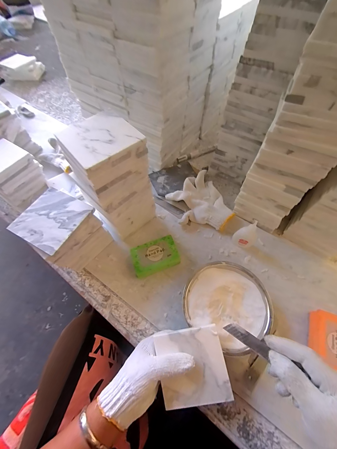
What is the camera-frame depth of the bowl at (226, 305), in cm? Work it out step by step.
Edge pixels: (194, 274), (269, 333)
True size across the view: about 17.4 cm
Size in pixels = sqrt((269 - 194)^2 + (333 - 274)^2) = 95 px
Focal length: about 200 px
Depth = focal length * true size / size in pixels = 200 * 17.4 / 95 = 36.6 cm
